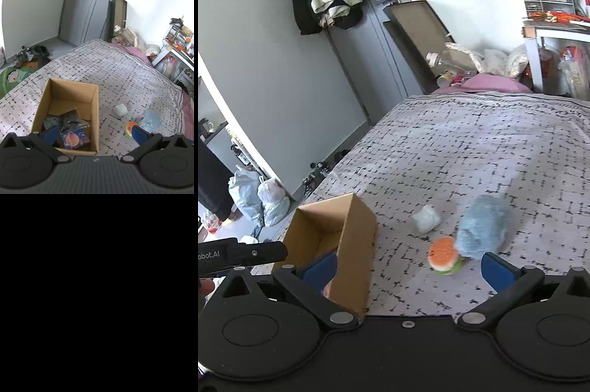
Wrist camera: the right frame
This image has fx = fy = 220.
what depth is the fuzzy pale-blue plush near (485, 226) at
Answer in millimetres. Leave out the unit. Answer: 259
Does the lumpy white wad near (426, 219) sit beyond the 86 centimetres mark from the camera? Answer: No.
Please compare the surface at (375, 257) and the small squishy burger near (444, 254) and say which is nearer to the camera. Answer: small squishy burger near (444, 254)
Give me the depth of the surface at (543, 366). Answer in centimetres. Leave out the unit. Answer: 3.1
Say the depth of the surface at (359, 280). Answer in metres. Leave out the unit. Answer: 0.325
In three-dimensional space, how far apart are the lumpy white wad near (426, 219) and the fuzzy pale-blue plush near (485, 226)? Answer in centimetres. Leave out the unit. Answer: 12.0
